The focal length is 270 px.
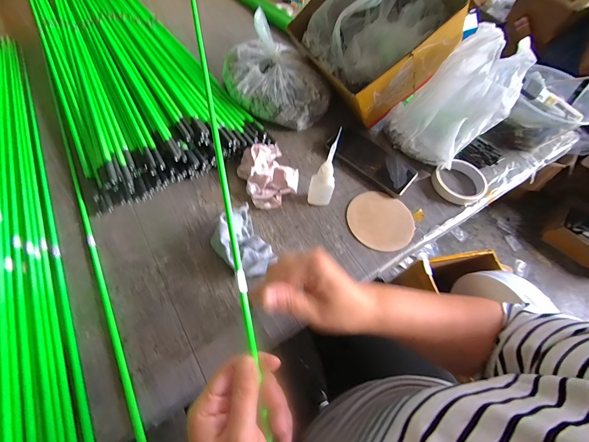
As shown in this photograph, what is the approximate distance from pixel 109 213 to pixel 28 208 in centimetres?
10.8

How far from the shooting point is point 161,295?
34.4 centimetres

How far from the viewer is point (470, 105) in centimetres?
44.7

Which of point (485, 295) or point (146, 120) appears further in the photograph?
point (485, 295)

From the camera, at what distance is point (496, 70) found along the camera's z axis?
0.413 metres

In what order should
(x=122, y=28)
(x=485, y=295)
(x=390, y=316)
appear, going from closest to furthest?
(x=390, y=316) < (x=122, y=28) < (x=485, y=295)

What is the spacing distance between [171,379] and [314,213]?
28.4 cm

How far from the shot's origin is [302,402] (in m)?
0.489

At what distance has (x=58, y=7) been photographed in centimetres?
55.6

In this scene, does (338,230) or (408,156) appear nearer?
(338,230)

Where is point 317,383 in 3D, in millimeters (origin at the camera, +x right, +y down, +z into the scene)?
(43, 309, 509)

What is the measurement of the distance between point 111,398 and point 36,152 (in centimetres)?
39.6

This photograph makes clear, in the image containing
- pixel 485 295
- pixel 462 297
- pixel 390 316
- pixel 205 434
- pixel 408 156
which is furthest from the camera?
pixel 485 295

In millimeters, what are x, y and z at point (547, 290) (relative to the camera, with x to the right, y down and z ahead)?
(1063, 293, 1124)

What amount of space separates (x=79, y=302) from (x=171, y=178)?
0.199 meters

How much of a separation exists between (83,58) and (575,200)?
5.465 feet

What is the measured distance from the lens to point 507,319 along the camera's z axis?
293 mm

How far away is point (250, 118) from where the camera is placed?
0.485 metres

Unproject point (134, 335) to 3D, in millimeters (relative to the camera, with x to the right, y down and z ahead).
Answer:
(-191, 137, 319)

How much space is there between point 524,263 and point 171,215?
141.7 centimetres

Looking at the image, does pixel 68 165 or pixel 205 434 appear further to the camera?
pixel 68 165

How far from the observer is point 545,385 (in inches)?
8.29

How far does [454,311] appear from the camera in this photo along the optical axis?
0.297 m
